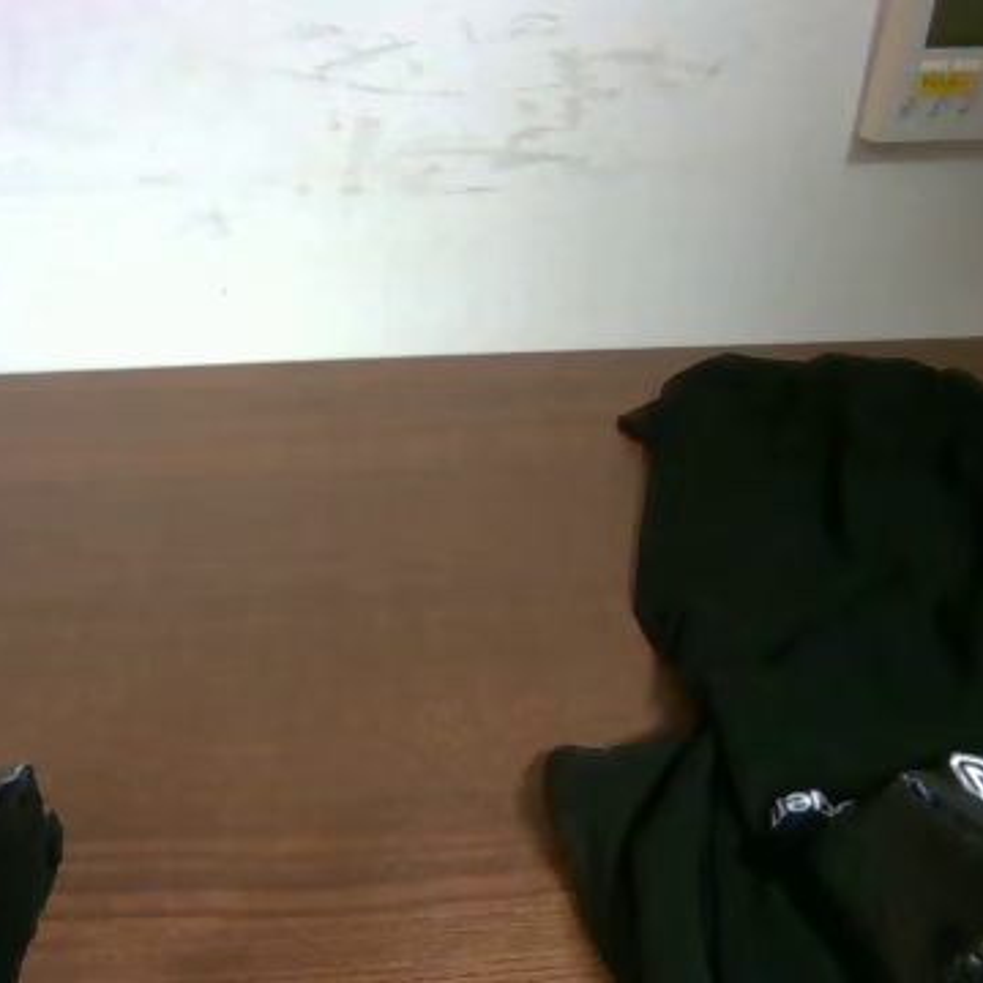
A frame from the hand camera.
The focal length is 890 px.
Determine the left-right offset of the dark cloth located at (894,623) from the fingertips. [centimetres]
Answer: Right by 17.2cm
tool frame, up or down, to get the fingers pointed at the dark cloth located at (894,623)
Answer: Down
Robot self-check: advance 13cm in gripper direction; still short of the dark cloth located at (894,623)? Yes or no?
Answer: Yes
